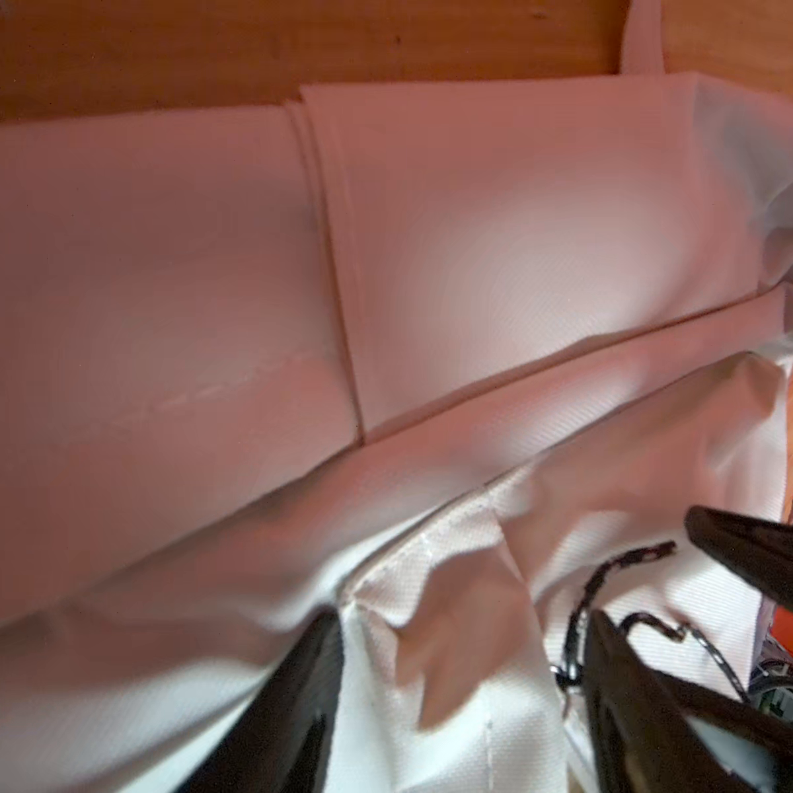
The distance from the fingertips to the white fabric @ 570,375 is 59mm.
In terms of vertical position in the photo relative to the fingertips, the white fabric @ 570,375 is further up.
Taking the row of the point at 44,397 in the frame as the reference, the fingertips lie below it.
